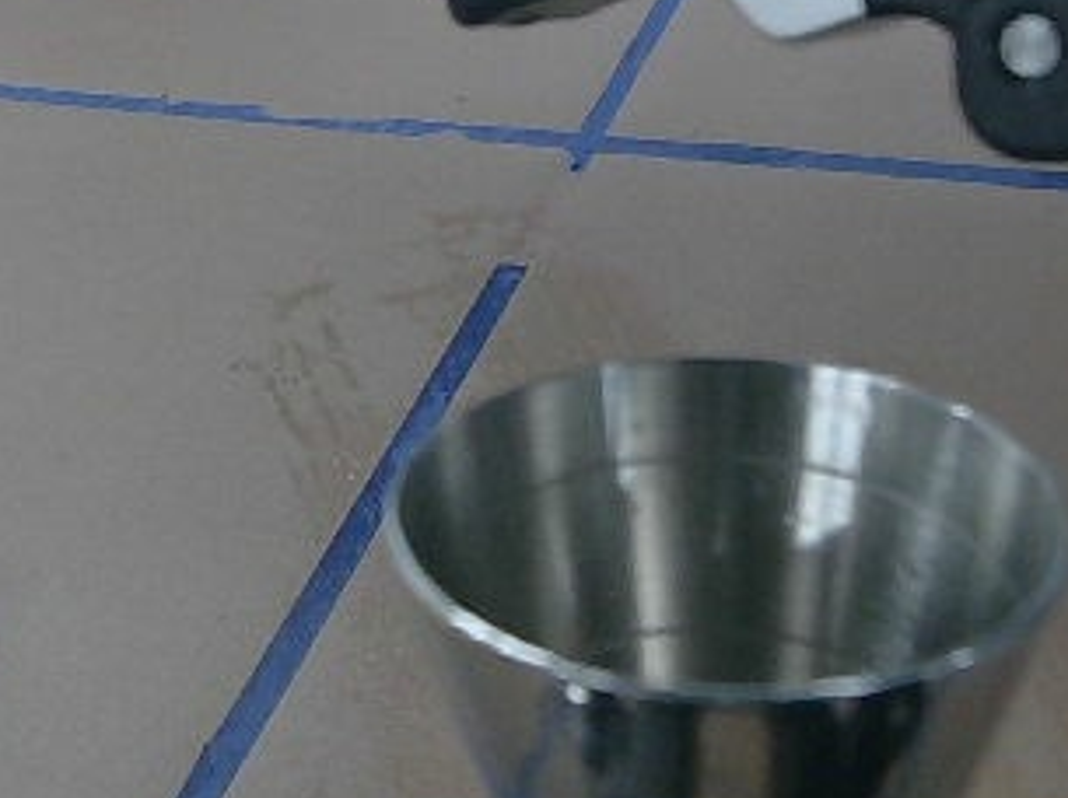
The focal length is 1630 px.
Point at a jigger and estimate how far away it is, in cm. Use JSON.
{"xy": [740, 593], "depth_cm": 19.7}
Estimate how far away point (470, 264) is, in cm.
52.2
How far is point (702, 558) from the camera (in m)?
0.198
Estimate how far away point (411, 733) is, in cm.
37.5
